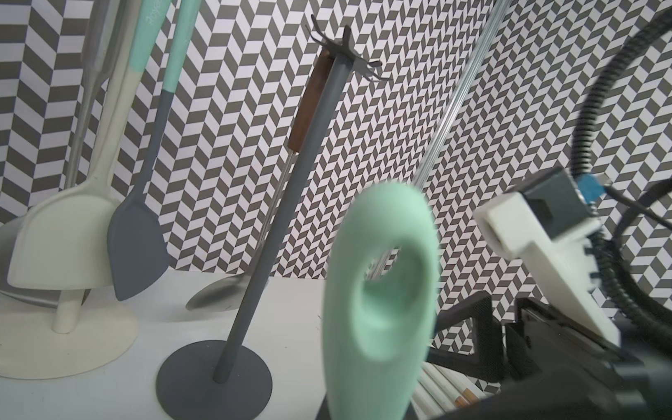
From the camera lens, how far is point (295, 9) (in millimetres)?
534

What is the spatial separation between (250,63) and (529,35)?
28.96 inches

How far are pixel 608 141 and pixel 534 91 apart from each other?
0.21 m

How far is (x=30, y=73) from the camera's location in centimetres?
39.0

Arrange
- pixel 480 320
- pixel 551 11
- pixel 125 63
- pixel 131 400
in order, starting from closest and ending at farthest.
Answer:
1. pixel 480 320
2. pixel 125 63
3. pixel 131 400
4. pixel 551 11

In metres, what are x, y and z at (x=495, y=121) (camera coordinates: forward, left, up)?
(0.775, -0.452, 0.230)

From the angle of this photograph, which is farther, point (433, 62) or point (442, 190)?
point (442, 190)

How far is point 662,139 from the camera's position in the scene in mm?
526

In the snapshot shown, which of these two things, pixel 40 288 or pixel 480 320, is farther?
pixel 40 288

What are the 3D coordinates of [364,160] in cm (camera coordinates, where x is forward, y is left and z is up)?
(76.4, -8.4, 12.3)

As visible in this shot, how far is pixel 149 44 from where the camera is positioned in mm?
273

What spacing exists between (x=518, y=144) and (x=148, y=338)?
87.8 centimetres

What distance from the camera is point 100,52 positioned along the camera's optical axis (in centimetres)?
27.2

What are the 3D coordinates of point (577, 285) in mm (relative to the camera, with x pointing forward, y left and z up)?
(138, -128, -37)

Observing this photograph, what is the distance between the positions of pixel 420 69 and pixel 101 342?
83.5 cm

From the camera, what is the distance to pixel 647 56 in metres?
0.57

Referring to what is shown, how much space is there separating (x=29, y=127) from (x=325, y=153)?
481 millimetres

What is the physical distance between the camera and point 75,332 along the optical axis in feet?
1.15

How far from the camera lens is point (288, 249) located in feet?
2.37

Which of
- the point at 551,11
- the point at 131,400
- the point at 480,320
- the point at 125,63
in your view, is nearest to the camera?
the point at 480,320

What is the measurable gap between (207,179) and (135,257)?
0.27 m

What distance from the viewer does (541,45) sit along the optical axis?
728mm

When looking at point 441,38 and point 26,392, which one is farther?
point 441,38
